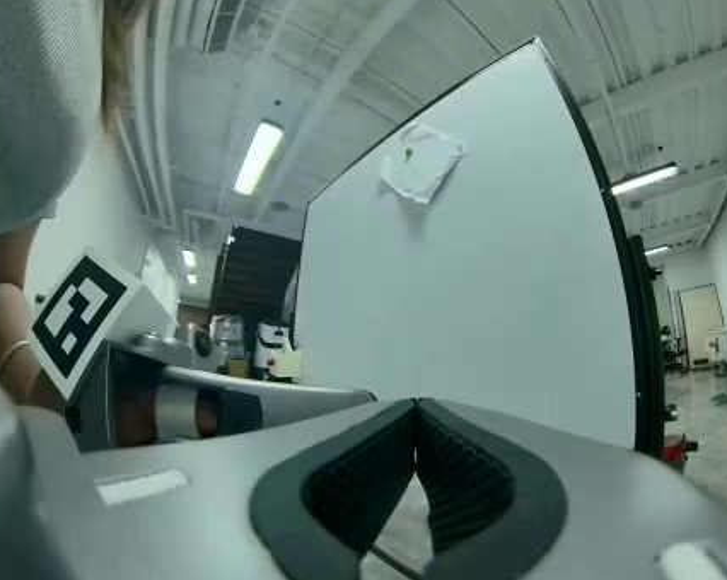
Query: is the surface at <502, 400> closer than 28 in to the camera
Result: Yep
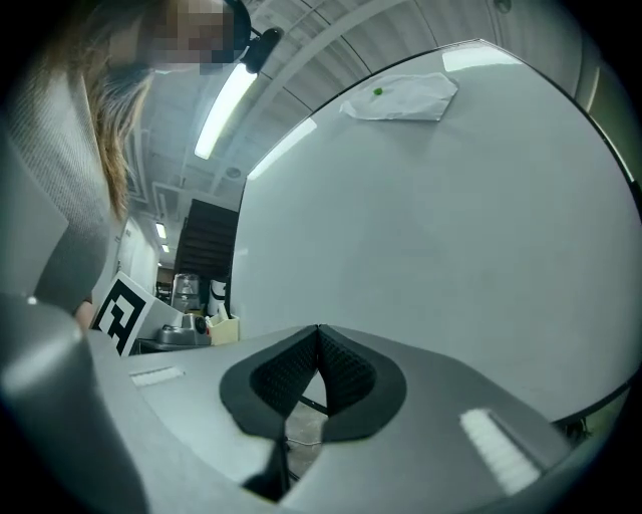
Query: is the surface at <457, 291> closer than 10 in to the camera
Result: Yep
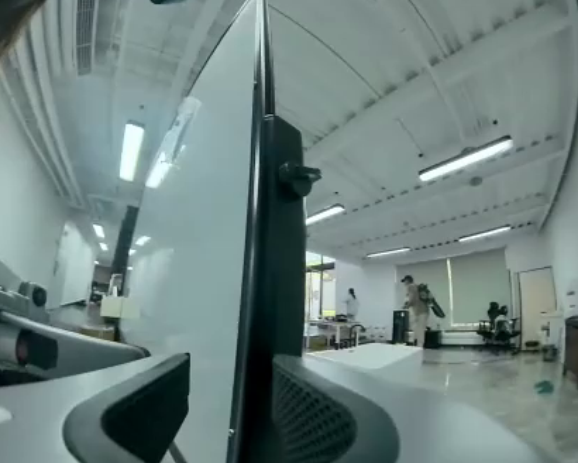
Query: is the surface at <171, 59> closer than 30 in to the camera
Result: Nope
